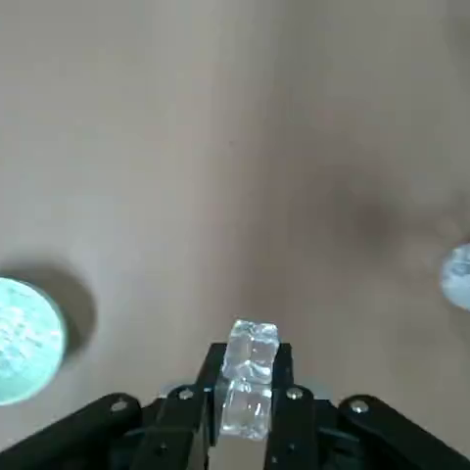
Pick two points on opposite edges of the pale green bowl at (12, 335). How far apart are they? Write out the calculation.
Physical span: about 13.5 cm
Opposite edges: (11, 279), (11, 403)
Apparent span = 403 - 279 = 124 px
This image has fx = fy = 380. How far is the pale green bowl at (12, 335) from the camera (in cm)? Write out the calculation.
Depth = focal length * physical span / apparent span = 380 * 13.5 / 124 = 41.4 cm
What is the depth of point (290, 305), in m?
0.488
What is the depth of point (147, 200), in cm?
45.9
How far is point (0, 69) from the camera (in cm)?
43.0
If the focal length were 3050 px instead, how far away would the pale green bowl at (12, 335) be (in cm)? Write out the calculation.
Depth = focal length * physical span / apparent span = 3050 * 13.5 / 124 = 332.1 cm
